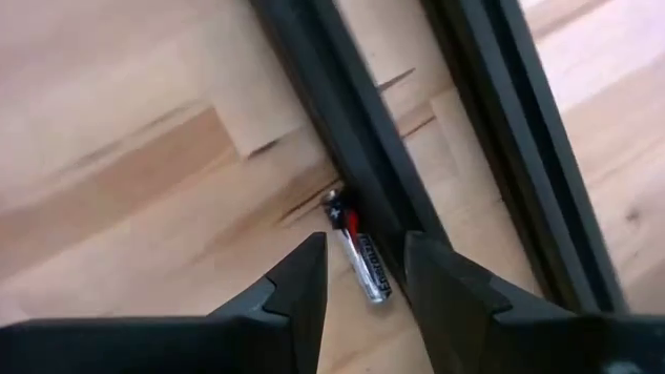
greater camera distance (the point at (326,55), the point at (469,112))	The point at (469,112)
distance between the dark frame rail seen at (353,156) and the point at (320,361)	8.0 cm
dist the point at (469,112) to the point at (326,55)	5.9 cm
viewer distance to the point at (345,242)	12.4 cm
